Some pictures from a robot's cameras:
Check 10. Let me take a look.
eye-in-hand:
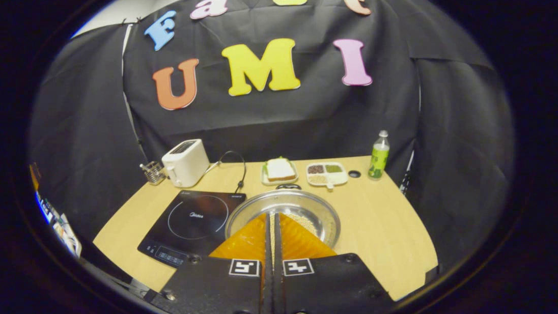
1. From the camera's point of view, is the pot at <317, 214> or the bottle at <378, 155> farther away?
I'd go with the bottle.
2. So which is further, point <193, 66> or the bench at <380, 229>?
Point <193, 66> is further away.
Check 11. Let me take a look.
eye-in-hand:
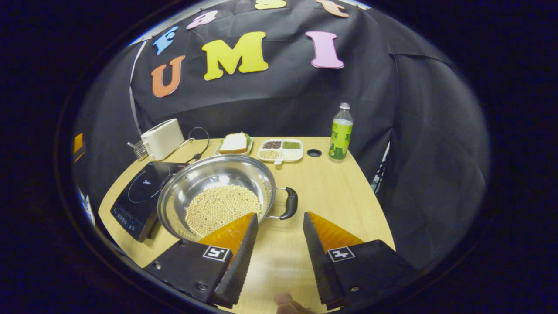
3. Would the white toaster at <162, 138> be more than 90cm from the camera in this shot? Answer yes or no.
No.
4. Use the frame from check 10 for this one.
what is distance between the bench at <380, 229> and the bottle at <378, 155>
It's about 28.9cm.
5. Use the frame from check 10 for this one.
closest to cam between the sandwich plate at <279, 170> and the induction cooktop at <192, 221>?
The induction cooktop, I think.
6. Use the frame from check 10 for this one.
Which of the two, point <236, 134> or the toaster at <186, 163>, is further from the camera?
Point <236, 134> sits farther back.
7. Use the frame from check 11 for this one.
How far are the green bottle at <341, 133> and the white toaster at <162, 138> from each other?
Approximately 76.0cm.
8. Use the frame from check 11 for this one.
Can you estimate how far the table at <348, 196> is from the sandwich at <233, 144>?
Best guess: 45.3cm.
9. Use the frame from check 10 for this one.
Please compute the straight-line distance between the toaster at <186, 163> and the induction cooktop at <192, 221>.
Just about 30.4cm.
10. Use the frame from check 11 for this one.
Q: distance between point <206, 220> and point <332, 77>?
81.2cm or so.
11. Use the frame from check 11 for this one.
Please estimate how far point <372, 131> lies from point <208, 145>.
I'd say 88.7cm.
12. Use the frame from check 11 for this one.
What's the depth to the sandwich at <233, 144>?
Estimated at 53.3cm.
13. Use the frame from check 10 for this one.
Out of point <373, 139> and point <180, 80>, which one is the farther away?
It would be point <373, 139>.
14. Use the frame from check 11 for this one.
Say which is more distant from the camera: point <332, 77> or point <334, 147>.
Point <332, 77>, by depth.
